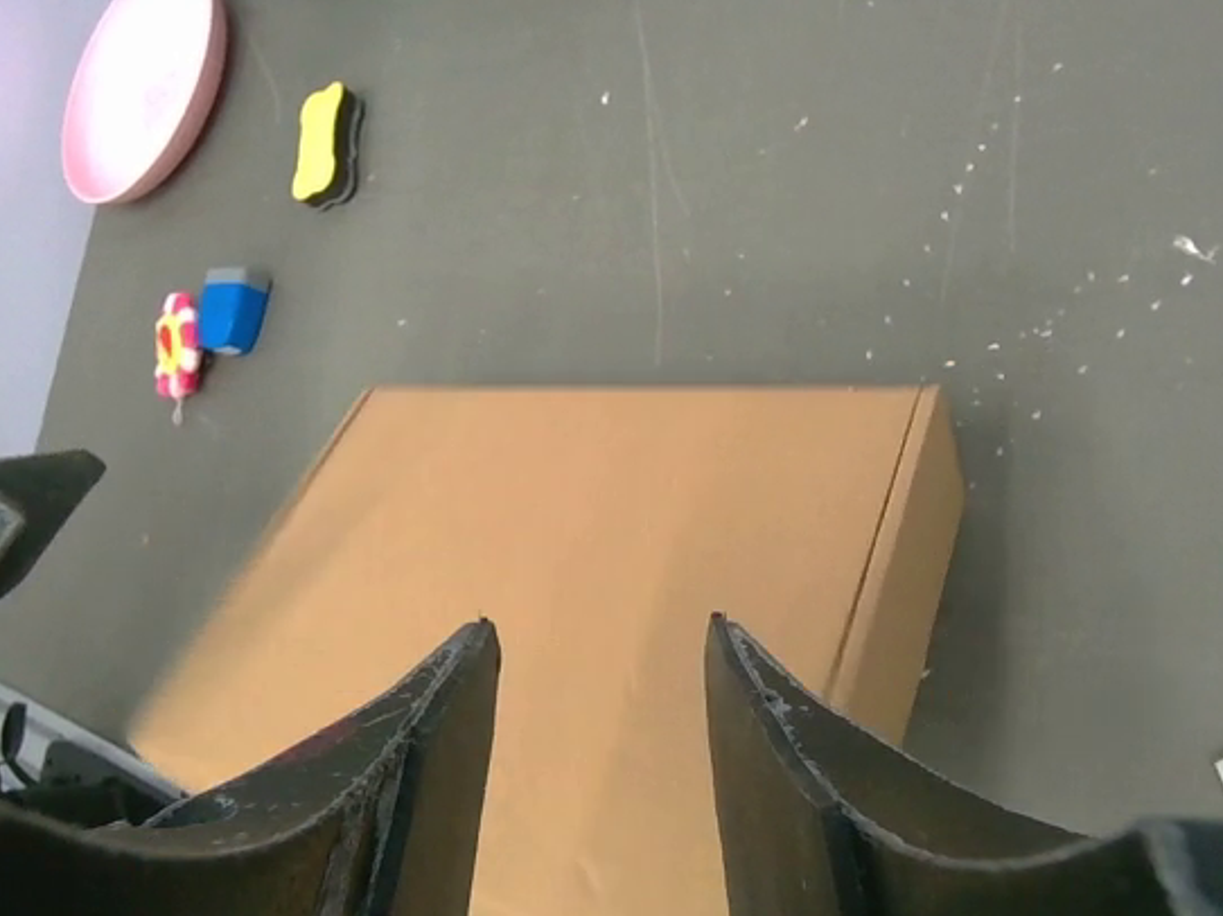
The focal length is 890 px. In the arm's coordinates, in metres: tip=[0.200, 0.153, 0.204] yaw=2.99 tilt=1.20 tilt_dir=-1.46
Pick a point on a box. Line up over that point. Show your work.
Box: pixel (590, 520)
Spot straight below the gripper: (905, 691)
Gap right in the image ≈ -0.077 m
Gap up in the image ≈ 0.053 m
Image right, in the arm's axes = (cos(yaw), sin(yaw)) = (cos(2.99), sin(2.99)) = (-0.989, 0.151)
Image up, in the arm's axes = (-sin(yaw), cos(yaw)) = (-0.151, -0.989)
Move = gap right · image right + gap up · image up = -0.077 · (-0.989, 0.151) + 0.053 · (-0.151, -0.989) = (0.068, -0.064) m
Goal = tip + move = (0.200, 0.153) + (0.068, -0.064) = (0.268, 0.089) m
Length of the move = √(0.068² + (-0.064)²) = 0.093 m
Lined up to begin with (within 0.02 m)? 0.093 ≥ 0.02, so no
